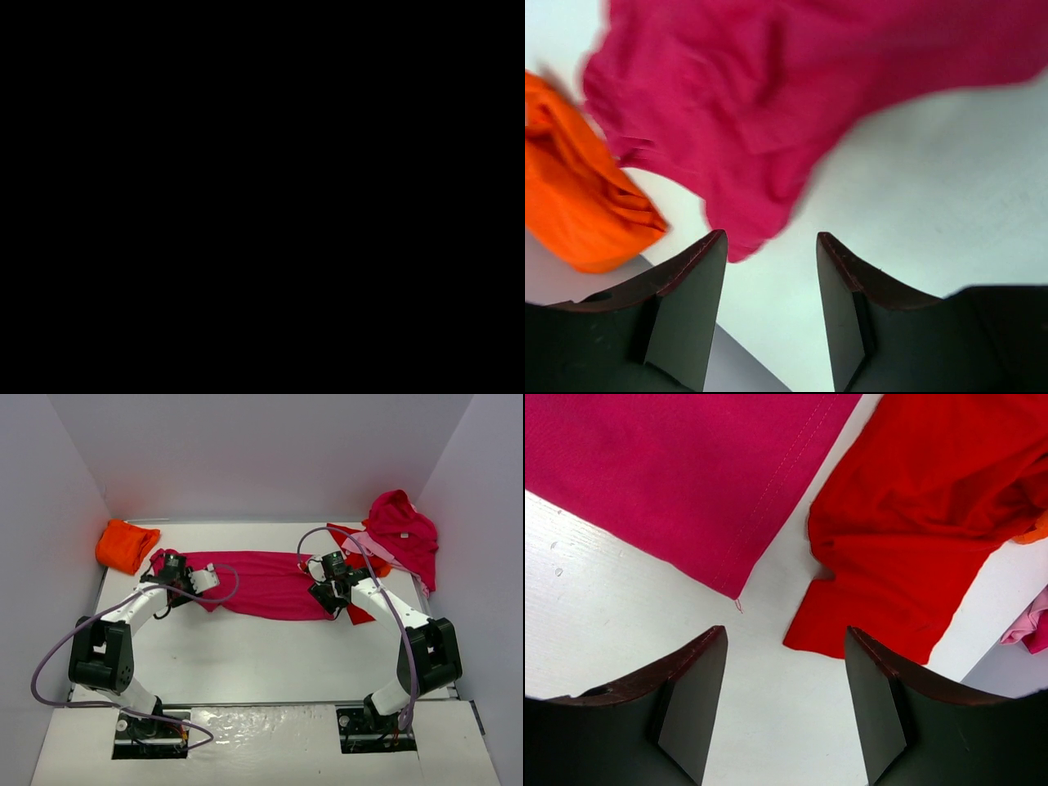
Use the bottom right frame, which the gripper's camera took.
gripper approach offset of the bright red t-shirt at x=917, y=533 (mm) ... 105
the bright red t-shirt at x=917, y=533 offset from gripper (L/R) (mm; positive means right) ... +98
